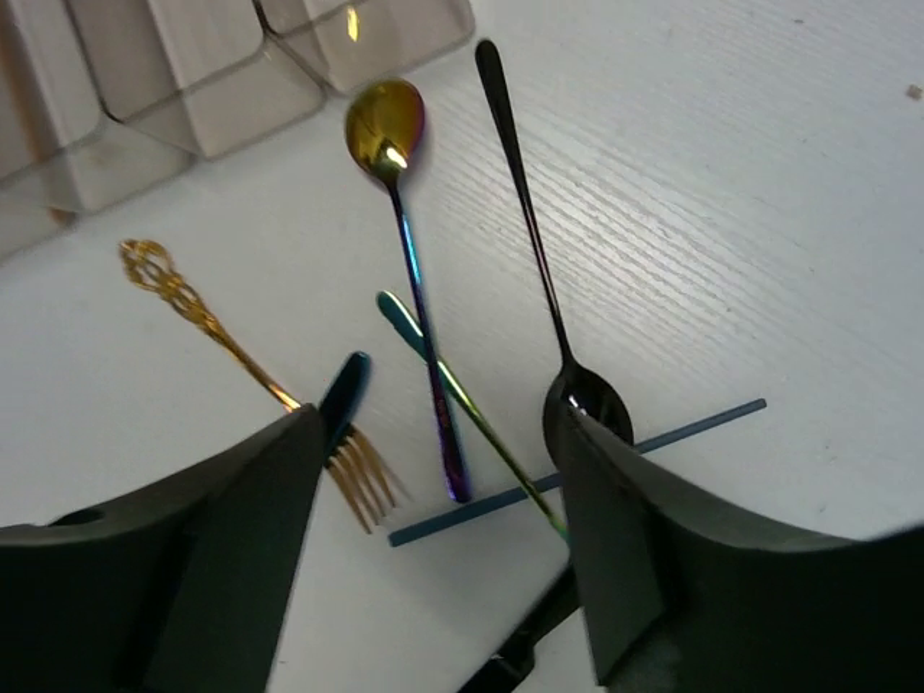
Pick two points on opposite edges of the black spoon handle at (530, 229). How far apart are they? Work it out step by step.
Physical span ≈ 15.3 cm
Opposite edges: (483, 41), (563, 360)
Apparent span = √((563 − 483)² + (360 − 41)²) = 329 px
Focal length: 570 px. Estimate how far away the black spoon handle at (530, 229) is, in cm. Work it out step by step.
Depth = focal length × physical span ÷ apparent span = 570 × 15.3 ÷ 329 = 26.5 cm
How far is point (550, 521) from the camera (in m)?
0.271
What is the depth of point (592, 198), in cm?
25.8
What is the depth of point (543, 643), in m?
0.275
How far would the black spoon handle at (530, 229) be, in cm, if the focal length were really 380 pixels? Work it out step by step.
Depth = focal length × physical span ÷ apparent span = 380 × 15.3 ÷ 329 = 17.7 cm
